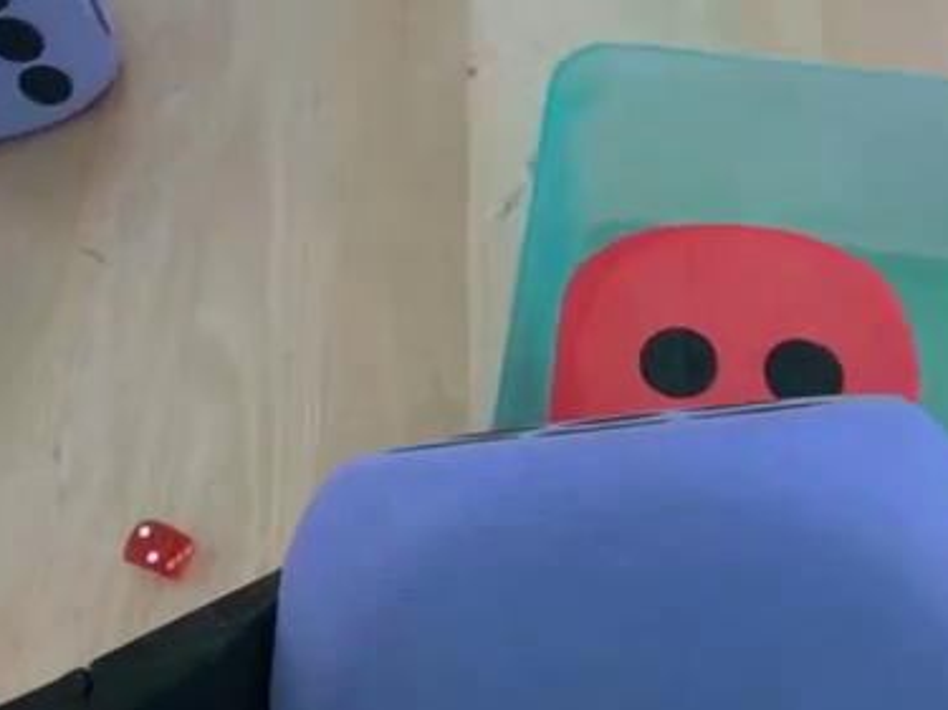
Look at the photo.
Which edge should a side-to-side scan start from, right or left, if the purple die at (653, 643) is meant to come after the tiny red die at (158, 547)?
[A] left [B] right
A
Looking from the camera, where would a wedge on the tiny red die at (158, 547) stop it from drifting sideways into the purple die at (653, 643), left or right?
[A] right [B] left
A
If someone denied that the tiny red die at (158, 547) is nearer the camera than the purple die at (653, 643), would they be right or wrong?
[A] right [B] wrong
A
